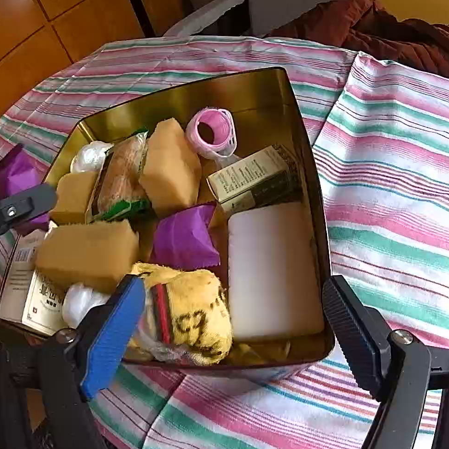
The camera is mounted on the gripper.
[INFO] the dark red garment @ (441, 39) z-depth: 13 inches
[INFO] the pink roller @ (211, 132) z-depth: 9 inches
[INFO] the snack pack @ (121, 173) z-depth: 10 inches
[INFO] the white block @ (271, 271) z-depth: 7 inches
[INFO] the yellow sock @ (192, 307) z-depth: 6 inches
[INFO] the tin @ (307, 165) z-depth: 8 inches
